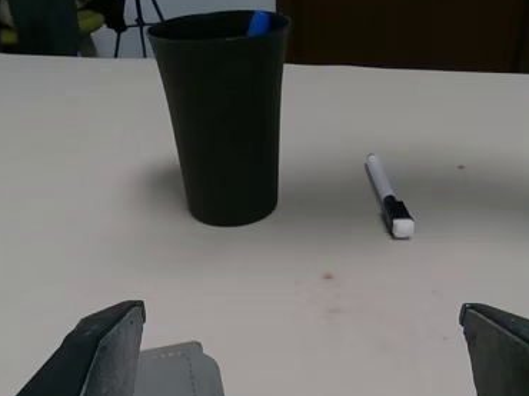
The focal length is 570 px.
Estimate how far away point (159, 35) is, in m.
0.330
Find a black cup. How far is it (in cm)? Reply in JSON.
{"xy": [222, 73], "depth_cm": 29.8}
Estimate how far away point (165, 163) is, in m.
0.449
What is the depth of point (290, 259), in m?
0.323
